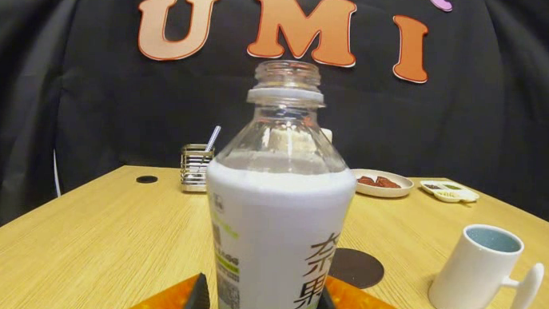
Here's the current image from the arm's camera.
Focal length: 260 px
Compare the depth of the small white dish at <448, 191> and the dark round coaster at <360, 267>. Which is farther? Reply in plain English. In terms of distance to the camera, between the small white dish at <448, 191> and the dark round coaster at <360, 267> the larger belongs to the small white dish.
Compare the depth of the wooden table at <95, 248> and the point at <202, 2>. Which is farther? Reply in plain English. In terms of distance to the camera, between the wooden table at <95, 248> and the point at <202, 2> the larger belongs to the point at <202, 2>.
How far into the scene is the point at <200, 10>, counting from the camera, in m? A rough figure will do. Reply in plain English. The point at <200, 10> appears at a camera distance of 0.70 metres.
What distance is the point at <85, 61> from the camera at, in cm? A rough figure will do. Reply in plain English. Seen from the camera, the point at <85, 61> lies at a depth of 67 centimetres.
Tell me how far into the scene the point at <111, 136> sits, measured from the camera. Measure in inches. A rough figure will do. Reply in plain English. Looking through the camera, the point at <111, 136> is about 29 inches away.
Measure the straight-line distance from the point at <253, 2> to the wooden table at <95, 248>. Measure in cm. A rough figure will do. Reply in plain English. The Euclidean distance from the point at <253, 2> to the wooden table at <95, 248> measures 84 centimetres.
